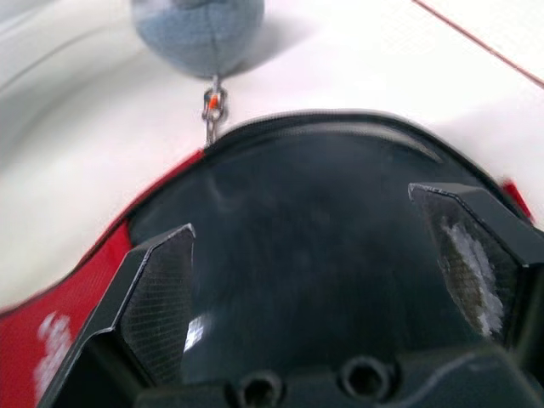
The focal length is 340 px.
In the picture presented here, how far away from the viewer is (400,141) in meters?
0.16

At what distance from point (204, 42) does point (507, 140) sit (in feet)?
0.59

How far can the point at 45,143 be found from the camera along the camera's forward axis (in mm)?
226

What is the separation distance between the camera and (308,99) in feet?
0.66

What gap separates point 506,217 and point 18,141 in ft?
0.91

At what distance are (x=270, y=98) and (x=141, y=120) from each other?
85 millimetres

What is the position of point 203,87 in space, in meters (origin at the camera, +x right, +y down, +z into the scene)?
(-0.041, -0.074, 0.212)

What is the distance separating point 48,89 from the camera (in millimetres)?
239

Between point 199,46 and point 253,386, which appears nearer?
point 253,386

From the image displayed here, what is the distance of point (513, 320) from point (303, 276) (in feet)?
0.23

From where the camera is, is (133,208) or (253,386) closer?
(253,386)

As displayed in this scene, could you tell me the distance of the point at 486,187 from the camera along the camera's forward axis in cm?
14.0

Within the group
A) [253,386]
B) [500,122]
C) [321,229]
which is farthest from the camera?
[500,122]

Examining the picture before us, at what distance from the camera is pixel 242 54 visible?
0.22 m

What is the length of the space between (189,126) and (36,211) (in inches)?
4.25

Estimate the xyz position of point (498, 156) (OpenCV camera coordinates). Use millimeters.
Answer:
(122, -25, 174)

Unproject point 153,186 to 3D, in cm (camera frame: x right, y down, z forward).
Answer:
(-5.6, -0.8, 16.5)

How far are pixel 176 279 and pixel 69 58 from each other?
23.6cm

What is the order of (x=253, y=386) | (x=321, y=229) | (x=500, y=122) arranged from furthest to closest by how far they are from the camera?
(x=500, y=122), (x=321, y=229), (x=253, y=386)

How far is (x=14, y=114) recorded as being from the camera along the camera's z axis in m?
0.24

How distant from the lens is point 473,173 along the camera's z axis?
0.14 meters

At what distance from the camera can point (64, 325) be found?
13.7cm
